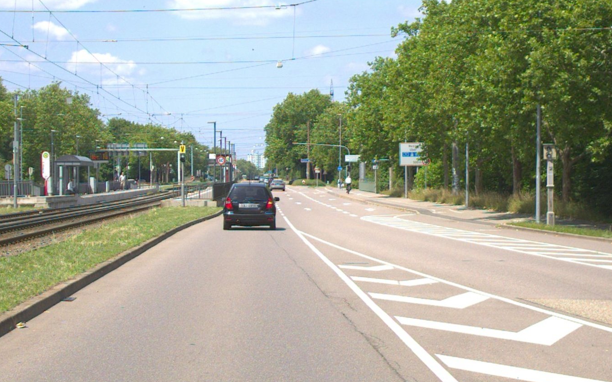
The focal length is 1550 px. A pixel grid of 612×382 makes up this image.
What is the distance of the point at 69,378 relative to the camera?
12141 mm

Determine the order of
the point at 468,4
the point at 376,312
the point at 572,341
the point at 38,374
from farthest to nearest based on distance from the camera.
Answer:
the point at 468,4 > the point at 376,312 > the point at 572,341 > the point at 38,374

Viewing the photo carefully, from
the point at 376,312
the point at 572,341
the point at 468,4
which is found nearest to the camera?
the point at 572,341

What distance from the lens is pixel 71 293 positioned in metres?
19.6

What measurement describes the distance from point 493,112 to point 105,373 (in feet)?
181

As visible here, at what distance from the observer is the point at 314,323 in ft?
56.4

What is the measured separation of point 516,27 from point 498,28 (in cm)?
1037

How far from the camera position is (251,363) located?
526 inches

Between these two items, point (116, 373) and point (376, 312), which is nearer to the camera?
point (116, 373)

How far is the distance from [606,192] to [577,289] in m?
41.0

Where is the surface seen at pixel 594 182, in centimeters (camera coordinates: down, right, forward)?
(-37, 1192, 6449)

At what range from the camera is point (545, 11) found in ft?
179

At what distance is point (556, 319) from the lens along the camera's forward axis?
59.7 feet

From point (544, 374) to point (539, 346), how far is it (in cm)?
213

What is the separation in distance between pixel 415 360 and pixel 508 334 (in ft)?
8.91

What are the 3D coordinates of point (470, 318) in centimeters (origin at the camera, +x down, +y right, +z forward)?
(148, 192, 1811)

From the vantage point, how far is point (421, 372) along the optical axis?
12875 millimetres

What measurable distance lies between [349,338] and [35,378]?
435 centimetres

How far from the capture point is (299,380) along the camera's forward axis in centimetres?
1206

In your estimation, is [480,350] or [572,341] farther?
[572,341]

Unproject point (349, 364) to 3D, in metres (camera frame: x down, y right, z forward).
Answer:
(1.49, 0.37, 13.39)

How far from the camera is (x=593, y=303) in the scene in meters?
20.8

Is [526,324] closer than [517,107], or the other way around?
[526,324]
